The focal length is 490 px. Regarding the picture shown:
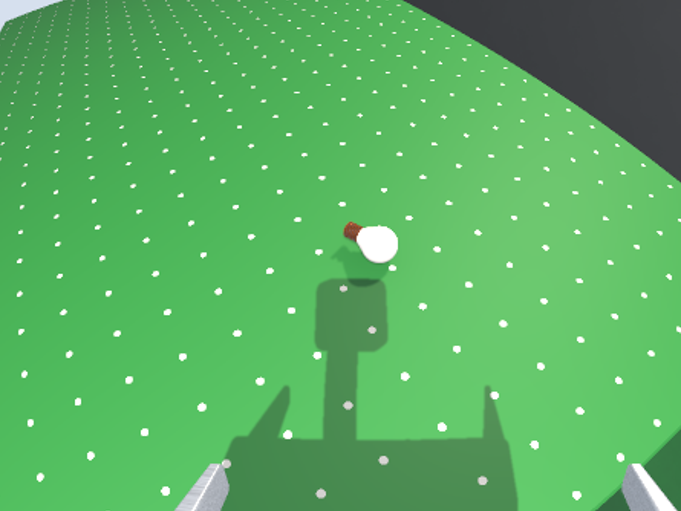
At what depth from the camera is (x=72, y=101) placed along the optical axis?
53.1 centimetres

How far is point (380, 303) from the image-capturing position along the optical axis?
12.39 inches

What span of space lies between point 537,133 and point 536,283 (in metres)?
0.209

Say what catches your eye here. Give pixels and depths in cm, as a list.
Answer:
- bulb (374,242): 32.2 cm

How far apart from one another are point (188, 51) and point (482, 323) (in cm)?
53.7

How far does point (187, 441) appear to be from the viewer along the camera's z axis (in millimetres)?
252

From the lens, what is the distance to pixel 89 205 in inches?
15.45

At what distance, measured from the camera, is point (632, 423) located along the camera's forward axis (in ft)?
0.798

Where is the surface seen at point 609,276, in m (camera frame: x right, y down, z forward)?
(0.200, 0.015, 0.324)

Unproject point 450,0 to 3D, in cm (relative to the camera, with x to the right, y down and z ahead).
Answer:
(20.7, -52.8, 89.3)

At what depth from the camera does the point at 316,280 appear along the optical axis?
0.329 metres

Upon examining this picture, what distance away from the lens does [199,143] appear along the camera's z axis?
44.9 cm

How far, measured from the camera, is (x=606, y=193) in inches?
15.44
